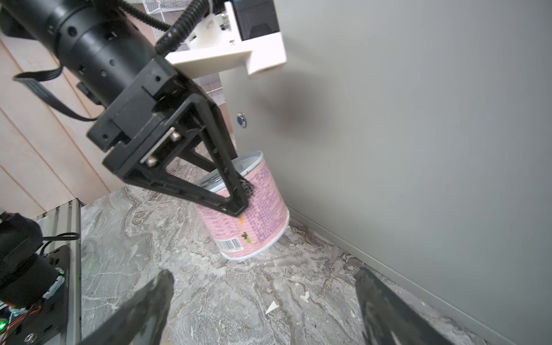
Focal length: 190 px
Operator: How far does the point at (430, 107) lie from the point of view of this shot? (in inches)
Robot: 6.1 inches.
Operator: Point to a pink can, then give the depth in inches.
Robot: (254, 215), 6.0 inches
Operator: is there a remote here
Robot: No.
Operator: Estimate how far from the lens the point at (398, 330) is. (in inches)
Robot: 2.7 inches.
